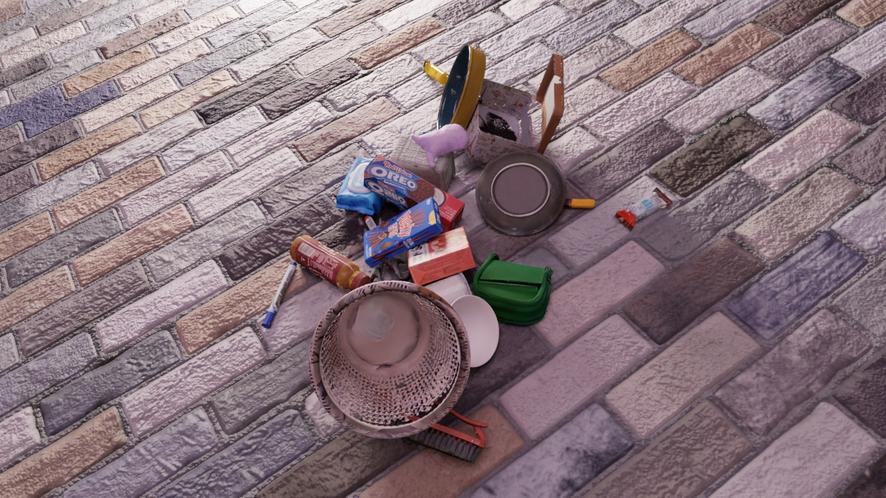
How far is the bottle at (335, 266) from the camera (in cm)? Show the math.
Endpoints: (293, 240), (368, 283)
Physical size ≈ 16.4 cm
Apparent size = √((368 - 293)² + (283 - 240)²) = 86 px
Focal length ≈ 640 px
Depth = focal length · physical size / apparent size = 640 · 16.4 / 86 = 122.0 cm
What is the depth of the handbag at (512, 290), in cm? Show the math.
Endpoints: (472, 281), (548, 300)
Physical size ≈ 13.9 cm
Apparent size = √((548 - 472)² + (300 - 281)²) = 78 px
Depth = focal length · physical size / apparent size = 640 · 13.9 / 78 = 114.1 cm
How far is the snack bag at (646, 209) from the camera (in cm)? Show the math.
Endpoints: (620, 222), (666, 194)
Physical size ≈ 10.1 cm
Apparent size = √((666 - 620)² + (222 - 194)²) = 54 px
Depth = focal length · physical size / apparent size = 640 · 10.1 / 54 = 119.7 cm
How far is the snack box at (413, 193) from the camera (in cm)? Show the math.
Endpoints: (365, 166), (460, 219)
Physical size ≈ 21.5 cm
Apparent size = √((460 - 365)² + (219 - 166)²) = 109 px
Depth = focal length · physical size / apparent size = 640 · 21.5 / 109 = 126.2 cm
